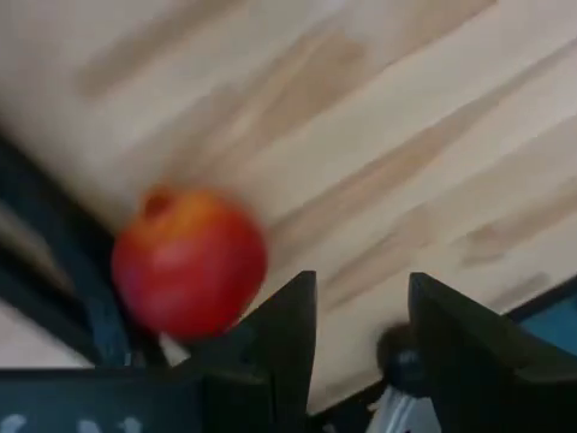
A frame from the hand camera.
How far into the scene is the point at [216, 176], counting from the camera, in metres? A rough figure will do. 0.26
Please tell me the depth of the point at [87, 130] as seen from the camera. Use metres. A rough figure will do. 0.24
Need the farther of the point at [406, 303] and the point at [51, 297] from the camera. point at [406, 303]
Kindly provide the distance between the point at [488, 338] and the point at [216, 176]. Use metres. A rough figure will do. 0.22
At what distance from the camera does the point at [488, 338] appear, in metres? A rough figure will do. 0.06
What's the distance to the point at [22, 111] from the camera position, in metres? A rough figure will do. 0.24
